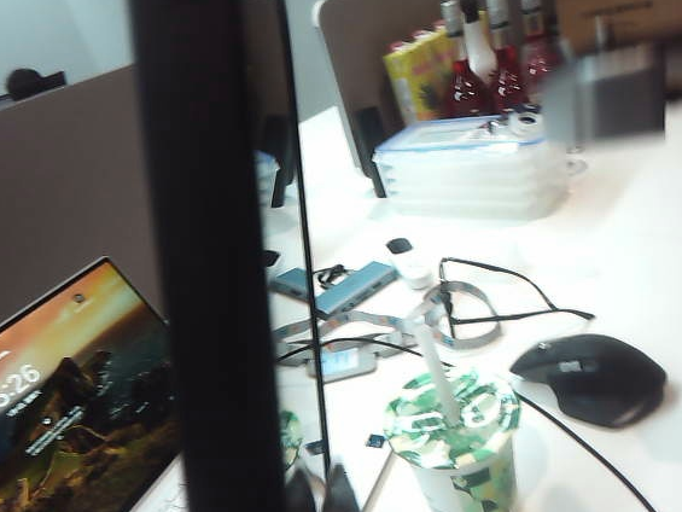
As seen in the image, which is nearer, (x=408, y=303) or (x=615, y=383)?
(x=615, y=383)

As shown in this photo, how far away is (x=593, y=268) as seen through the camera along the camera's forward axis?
0.617m

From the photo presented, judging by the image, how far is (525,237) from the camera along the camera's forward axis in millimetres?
728

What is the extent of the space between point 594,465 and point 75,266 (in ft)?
1.952

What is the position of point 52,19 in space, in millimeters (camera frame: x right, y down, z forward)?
(-2132, -1746, 4160)

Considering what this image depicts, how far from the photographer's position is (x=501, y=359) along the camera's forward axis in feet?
1.737

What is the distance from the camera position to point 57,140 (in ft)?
2.135

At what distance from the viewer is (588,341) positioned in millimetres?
450

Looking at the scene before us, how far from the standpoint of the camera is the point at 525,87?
0.893 metres

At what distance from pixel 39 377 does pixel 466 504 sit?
1.200ft

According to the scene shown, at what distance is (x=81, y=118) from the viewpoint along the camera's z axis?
66.9 cm

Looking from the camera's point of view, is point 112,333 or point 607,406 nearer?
point 607,406

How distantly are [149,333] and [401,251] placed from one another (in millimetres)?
344

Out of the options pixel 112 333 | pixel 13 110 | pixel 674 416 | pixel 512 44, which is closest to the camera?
pixel 674 416

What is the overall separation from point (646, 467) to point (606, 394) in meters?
0.061

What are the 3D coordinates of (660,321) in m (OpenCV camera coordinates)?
(0.301, 0.062, 0.510)

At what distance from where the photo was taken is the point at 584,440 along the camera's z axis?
1.380 ft

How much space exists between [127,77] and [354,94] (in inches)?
16.23

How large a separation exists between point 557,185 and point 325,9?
478 mm

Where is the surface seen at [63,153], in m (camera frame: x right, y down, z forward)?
(-0.325, -0.119, 0.656)

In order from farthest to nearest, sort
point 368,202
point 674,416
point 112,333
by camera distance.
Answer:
point 368,202
point 112,333
point 674,416

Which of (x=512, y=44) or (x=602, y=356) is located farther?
(x=512, y=44)

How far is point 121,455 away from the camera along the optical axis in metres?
0.498
